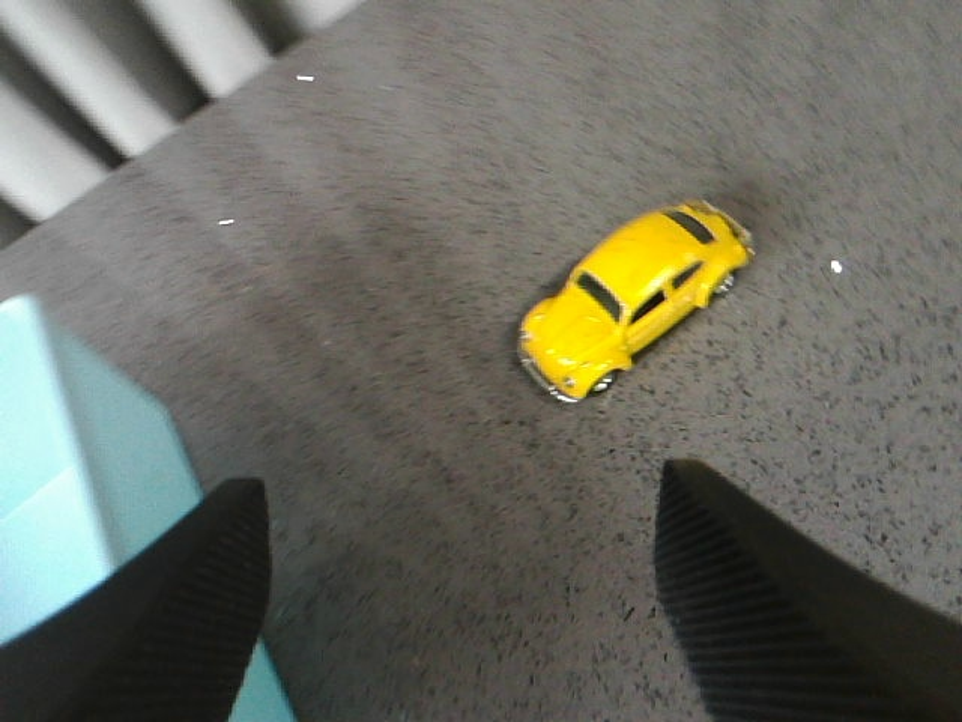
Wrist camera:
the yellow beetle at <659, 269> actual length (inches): 5
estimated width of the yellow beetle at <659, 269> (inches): 2
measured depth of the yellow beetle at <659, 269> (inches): 12
